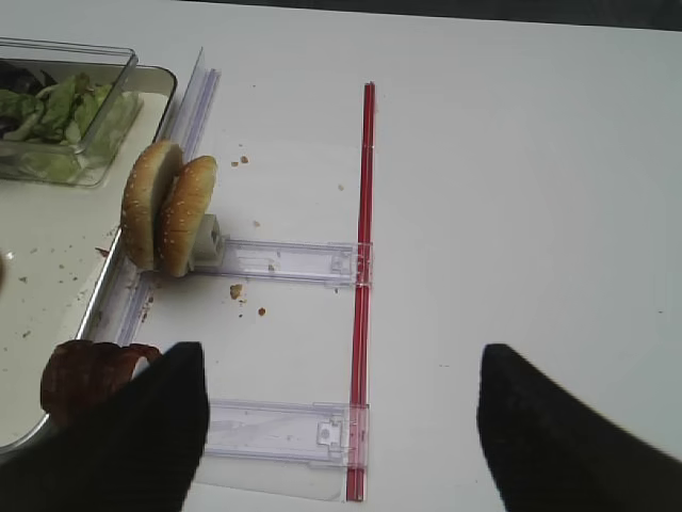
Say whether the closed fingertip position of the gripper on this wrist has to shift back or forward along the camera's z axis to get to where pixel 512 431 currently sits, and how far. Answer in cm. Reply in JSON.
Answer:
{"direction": "back", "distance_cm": 2.0}

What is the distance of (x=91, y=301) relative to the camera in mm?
359

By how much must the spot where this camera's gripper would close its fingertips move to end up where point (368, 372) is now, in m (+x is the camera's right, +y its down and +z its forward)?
(0.017, 0.059, 0.240)

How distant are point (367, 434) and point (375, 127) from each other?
0.294 metres

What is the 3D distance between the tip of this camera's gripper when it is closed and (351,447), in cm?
23.1

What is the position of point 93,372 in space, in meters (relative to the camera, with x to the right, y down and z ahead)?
(-0.139, 0.074, 0.291)

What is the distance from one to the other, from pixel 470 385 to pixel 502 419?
267 mm

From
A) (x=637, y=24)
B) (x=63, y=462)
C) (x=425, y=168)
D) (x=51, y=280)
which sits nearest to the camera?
(x=63, y=462)

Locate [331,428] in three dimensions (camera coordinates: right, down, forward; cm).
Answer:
(-0.8, 12.1, 33.5)

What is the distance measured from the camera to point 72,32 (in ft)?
1.910

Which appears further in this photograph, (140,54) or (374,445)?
(140,54)

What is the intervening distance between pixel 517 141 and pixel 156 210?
0.344 m

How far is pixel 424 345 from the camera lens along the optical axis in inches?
14.70

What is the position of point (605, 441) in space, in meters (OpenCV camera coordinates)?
(0.039, 0.030, 0.078)

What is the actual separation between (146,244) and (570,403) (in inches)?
11.79

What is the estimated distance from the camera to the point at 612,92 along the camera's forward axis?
1.825 feet

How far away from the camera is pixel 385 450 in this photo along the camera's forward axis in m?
0.329

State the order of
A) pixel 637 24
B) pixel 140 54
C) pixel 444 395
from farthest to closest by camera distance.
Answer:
pixel 637 24 → pixel 140 54 → pixel 444 395

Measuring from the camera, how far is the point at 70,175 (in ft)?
1.468

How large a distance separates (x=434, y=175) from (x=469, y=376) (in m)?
0.190

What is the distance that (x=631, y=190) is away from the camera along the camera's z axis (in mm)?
472

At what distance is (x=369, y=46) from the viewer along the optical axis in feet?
1.942

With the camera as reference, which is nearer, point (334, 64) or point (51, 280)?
point (51, 280)

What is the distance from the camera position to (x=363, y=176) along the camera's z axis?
0.470m

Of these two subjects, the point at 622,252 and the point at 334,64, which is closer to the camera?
the point at 622,252

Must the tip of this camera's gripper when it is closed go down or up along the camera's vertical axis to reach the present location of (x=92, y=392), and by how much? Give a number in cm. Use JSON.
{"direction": "down", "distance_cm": 5.0}
